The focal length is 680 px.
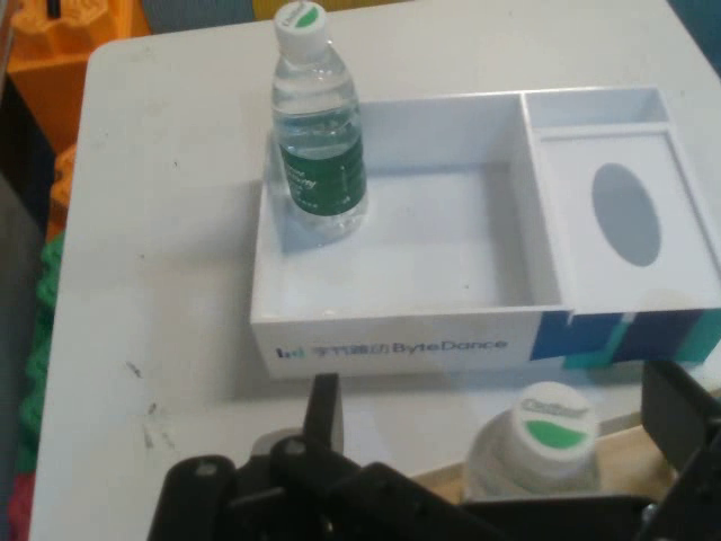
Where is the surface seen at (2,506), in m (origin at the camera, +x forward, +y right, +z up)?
(0.756, -0.394, -0.261)

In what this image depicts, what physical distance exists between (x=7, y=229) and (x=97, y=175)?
16.04 inches

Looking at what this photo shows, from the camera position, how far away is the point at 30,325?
93.2 cm

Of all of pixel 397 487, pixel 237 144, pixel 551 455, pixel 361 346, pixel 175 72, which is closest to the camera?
pixel 397 487

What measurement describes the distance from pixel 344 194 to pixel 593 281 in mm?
184

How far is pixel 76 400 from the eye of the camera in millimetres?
474

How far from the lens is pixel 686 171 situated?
0.47m

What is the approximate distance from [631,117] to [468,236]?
0.16 meters

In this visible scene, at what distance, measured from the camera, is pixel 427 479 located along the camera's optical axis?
420 millimetres

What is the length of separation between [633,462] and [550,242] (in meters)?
0.15

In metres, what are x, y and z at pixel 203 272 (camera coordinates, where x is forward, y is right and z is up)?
(0.533, -0.123, -0.002)

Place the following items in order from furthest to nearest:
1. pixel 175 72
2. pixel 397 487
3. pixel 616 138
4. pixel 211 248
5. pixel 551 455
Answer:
1. pixel 175 72
2. pixel 211 248
3. pixel 616 138
4. pixel 551 455
5. pixel 397 487

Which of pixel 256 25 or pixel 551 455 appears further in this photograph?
pixel 256 25

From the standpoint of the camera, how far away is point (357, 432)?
1.484 ft

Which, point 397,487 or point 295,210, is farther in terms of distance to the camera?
point 295,210

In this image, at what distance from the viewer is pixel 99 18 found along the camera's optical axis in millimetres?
841

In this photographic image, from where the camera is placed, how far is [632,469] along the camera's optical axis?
43.1 cm

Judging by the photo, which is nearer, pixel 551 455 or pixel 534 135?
pixel 551 455

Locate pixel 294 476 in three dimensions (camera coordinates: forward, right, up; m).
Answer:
(0.122, -0.012, -0.037)

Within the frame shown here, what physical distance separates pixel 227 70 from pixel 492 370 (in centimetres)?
39.9

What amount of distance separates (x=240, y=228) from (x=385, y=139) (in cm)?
13.9

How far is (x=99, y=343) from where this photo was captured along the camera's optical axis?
19.68 inches

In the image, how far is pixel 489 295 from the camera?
0.51 m
